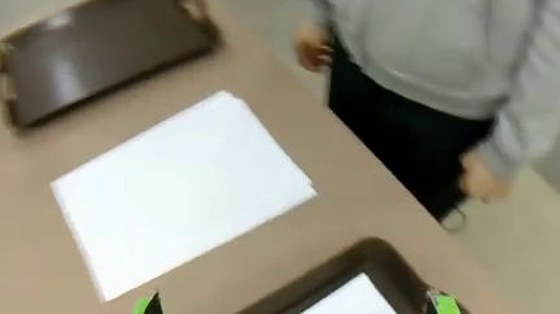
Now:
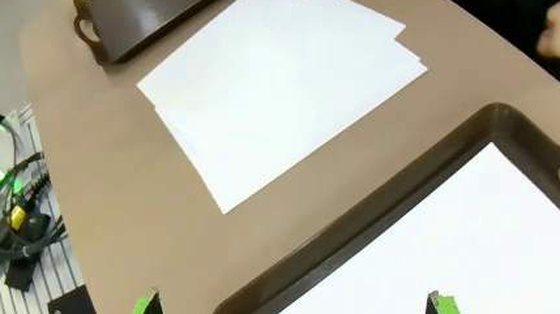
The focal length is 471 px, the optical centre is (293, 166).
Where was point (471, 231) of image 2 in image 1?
out of view
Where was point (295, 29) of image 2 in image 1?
[200, 131]
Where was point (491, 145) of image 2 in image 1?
[363, 275]
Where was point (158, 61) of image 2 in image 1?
[66, 135]
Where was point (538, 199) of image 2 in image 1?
out of view
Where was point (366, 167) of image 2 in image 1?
[245, 278]
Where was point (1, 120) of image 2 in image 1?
out of view
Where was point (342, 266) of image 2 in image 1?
out of view
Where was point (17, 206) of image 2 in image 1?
out of view
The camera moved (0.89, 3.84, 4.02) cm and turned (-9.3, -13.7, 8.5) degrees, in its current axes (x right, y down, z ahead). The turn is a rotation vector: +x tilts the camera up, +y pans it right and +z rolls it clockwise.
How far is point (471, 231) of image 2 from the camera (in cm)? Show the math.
In image 1: out of view, so can't triangulate
Estimated depth ~ 43.4 cm
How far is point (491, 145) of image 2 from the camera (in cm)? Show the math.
In image 1: (363, 275)
Lens distortion: too large to triangulate
Estimated depth ~ 46.7 cm
